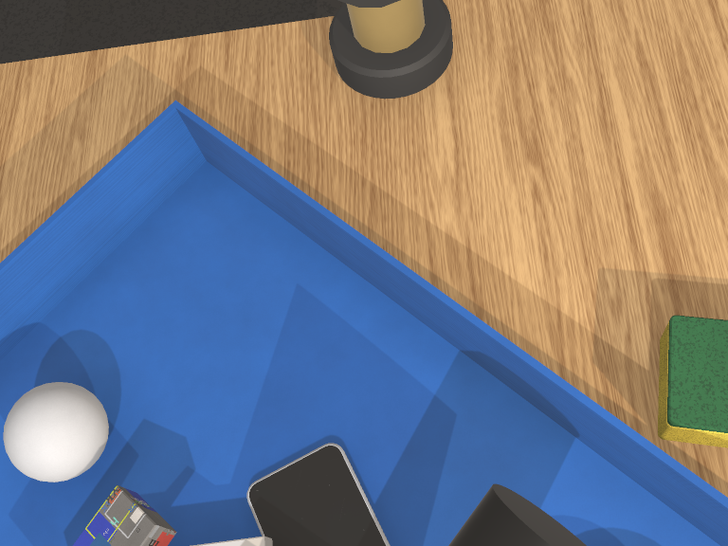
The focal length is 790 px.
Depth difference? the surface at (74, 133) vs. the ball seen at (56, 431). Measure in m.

About 0.192 m further away.

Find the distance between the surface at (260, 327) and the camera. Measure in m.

The depth is 0.585 m.

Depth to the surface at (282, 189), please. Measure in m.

Estimated at 0.559 m.

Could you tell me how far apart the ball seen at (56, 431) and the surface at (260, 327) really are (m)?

0.156 m

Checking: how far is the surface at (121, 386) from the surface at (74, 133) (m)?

Estimated: 0.250 m.

